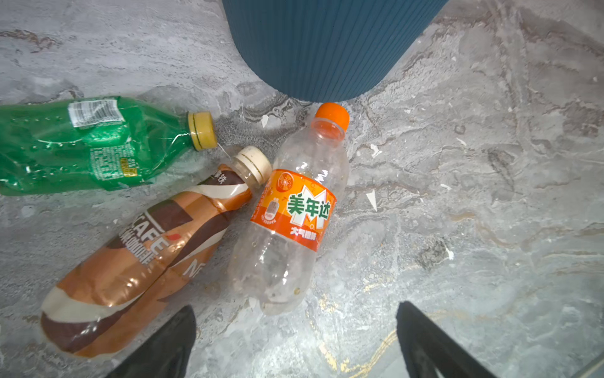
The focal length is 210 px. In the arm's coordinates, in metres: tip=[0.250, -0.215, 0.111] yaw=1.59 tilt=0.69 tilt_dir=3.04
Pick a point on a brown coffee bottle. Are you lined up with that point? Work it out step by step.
Brown coffee bottle: pixel (137, 261)
Spot straight below the gripper: (286, 293)
Error right in the image ≈ -0.092 m
Error up in the image ≈ 0.022 m
Image right, in the arm's axes = (cos(yaw), sin(yaw)) = (cos(1.59), sin(1.59)) = (-0.019, 1.000)
Image up, in the arm's axes = (-sin(yaw), cos(yaw)) = (-1.000, -0.019)
Move = error right · image right + error up · image up = -0.092 · (-0.019, 1.000) + 0.022 · (-1.000, -0.019) = (-0.020, -0.092) m
Target = tip + move = (0.250, -0.215) + (-0.020, -0.092) = (0.230, -0.307) m
Length of the move = √((-0.020)² + (-0.092)²) = 0.094 m
Lined up (within 0.02 m)? 0.094 ≥ 0.02, so no
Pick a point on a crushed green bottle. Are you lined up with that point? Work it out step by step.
Crushed green bottle: pixel (82, 144)
Spot straight below the gripper: (286, 293)
Error right in the image ≈ -0.152 m
Error up in the image ≈ 0.100 m
Image right, in the arm's axes = (cos(yaw), sin(yaw)) = (cos(1.59), sin(1.59)) = (-0.019, 1.000)
Image up, in the arm's axes = (-sin(yaw), cos(yaw)) = (-1.000, -0.019)
Move = error right · image right + error up · image up = -0.152 · (-0.019, 1.000) + 0.100 · (-1.000, -0.019) = (-0.097, -0.154) m
Target = tip + move = (0.250, -0.215) + (-0.097, -0.154) = (0.153, -0.369) m
Length of the move = √((-0.097)² + (-0.154)²) = 0.182 m
Lined up (within 0.02 m)? 0.182 ≥ 0.02, so no
